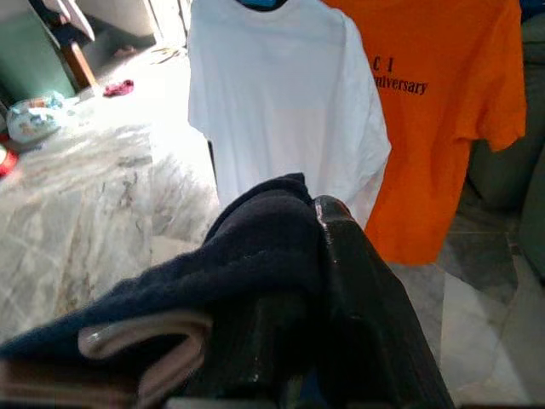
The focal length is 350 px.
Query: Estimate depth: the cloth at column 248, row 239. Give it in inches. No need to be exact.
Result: 3 in
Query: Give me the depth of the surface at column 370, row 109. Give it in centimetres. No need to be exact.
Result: 55 cm
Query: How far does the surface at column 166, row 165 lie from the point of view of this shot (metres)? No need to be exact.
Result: 1.52 m
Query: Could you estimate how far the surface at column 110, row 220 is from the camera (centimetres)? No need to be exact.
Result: 131 cm
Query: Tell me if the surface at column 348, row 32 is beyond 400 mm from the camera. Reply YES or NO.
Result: YES
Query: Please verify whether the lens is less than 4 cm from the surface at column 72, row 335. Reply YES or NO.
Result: NO
